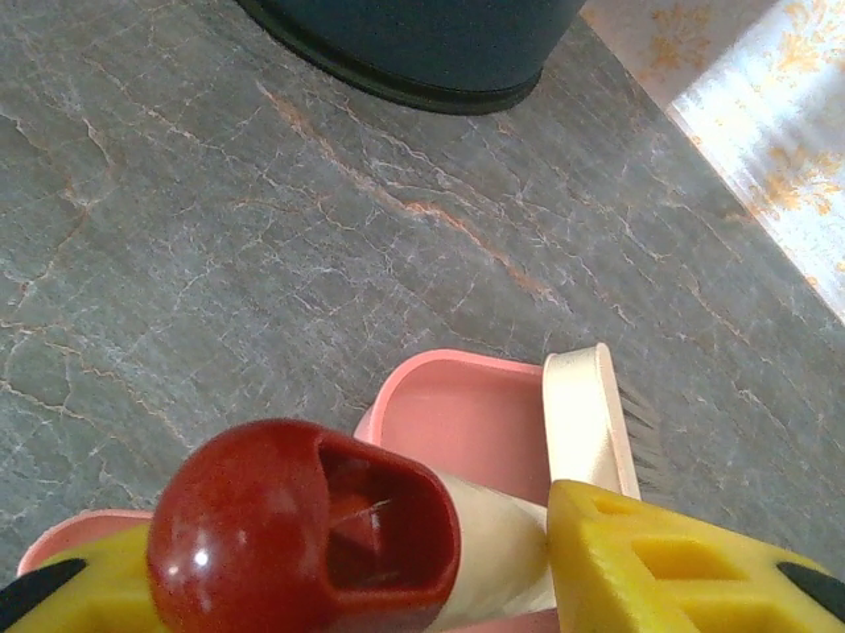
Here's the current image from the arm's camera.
Question: Would a 4.2 inches advance of the TCP along its approach vector fall short of the point near 581,422?
Answer: No.

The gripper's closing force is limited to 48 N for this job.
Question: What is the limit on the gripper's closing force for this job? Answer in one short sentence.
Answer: The closing force is limited to 48 N.

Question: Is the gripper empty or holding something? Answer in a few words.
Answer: Holding something

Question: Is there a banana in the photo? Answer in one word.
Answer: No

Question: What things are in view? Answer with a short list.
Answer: Yellow gripper fingers, red and cream object, pink tray-like item, dark container, grey veined surface

